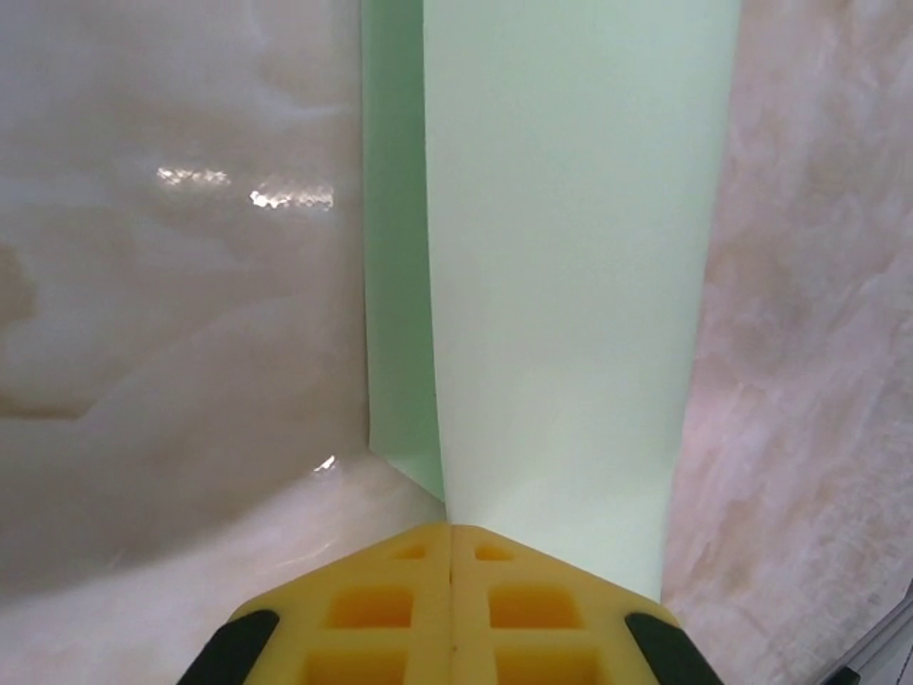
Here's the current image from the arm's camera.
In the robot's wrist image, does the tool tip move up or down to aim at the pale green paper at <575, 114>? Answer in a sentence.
The gripper should go up.

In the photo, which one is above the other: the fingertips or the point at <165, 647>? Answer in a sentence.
The fingertips appear above the point at <165, 647> in the photo.

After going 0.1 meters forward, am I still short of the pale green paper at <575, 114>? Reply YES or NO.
NO

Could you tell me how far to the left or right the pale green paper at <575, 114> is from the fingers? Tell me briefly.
Roughly 0.024 meters to the right.

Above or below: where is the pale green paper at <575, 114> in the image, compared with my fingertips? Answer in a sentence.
The pale green paper at <575, 114> appears above the fingertips in the image.

